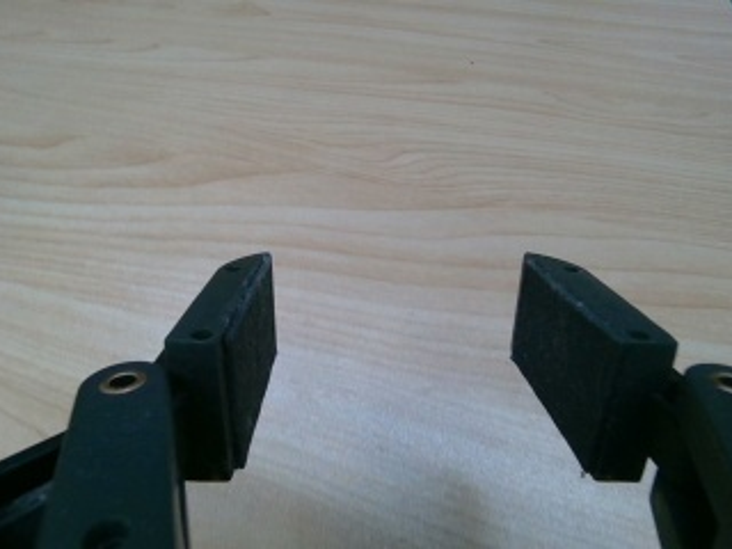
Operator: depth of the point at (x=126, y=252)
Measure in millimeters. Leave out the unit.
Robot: 184
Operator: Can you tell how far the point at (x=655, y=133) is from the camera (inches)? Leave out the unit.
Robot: 9.3
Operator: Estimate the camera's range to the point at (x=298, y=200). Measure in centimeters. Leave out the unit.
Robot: 20.3
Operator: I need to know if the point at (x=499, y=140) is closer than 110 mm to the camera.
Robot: No
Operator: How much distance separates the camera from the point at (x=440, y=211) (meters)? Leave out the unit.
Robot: 0.199
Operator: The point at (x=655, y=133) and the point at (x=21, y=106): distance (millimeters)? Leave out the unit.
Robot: 317
